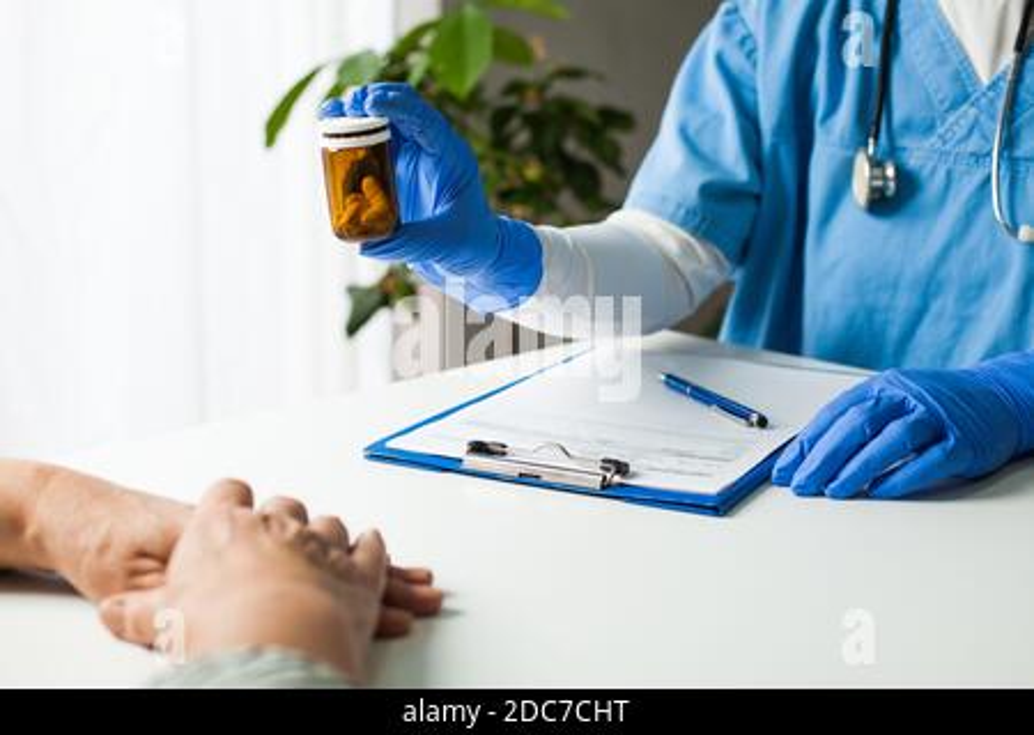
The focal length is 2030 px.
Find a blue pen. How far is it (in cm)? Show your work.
Position in the image: (715, 400)
Edge pixels: (660, 375), (766, 426)
Apparent size = √((766 - 660)² + (426 - 375)²) = 118 px
Actual size ≈ 7.6 cm
Depth = focal length · actual size / apparent size = 2030 · 7.6 / 118 = 130.7 cm
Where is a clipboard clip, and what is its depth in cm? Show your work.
Position in the image: (545, 465)
Edge pixels: (465, 455), (628, 474)
Apparent size = √((628 - 465)² + (474 - 455)²) = 164 px
Actual size ≈ 9.8 cm
Depth = focal length · actual size / apparent size = 2030 · 9.8 / 164 = 121.3 cm
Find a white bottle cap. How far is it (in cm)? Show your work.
Position in the image: (355, 132)
Edge pixels: (320, 134), (389, 129)
Apparent size = √((389 - 320)² + (134 - 129)²) = 69 px
Actual size ≈ 4.0 cm
Depth = focal length · actual size / apparent size = 2030 · 4.0 / 69 = 117.7 cm
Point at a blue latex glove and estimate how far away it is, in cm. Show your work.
Position in the image: (446, 205)
Edge pixels: (368, 86), (511, 306)
Apparent size = √((511 - 368)² + (306 - 86)²) = 262 px
Actual size ≈ 17.7 cm
Depth = focal length · actual size / apparent size = 2030 · 17.7 / 262 = 137.1 cm
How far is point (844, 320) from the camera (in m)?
1.59
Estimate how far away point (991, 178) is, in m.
1.48
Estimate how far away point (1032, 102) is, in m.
1.46
